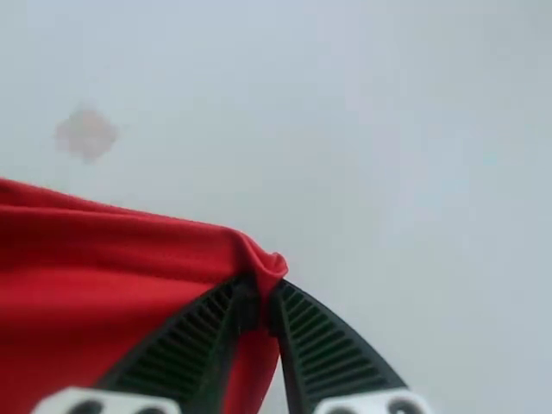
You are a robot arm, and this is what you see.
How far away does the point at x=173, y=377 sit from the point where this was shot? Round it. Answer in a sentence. It's 3 inches away.
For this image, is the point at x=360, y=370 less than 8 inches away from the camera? yes
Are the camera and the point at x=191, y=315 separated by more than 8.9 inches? no
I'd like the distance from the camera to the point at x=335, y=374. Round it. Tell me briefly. About 3 inches.
